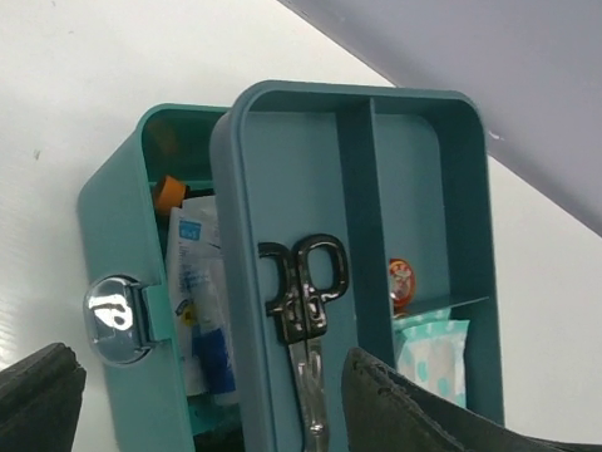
The side offset from the fingertips to the scissors seen at [297, 305] works out to 0.037 m right.
The approach depth from the fingertips to the scissors seen at [297, 305] is about 0.074 m.
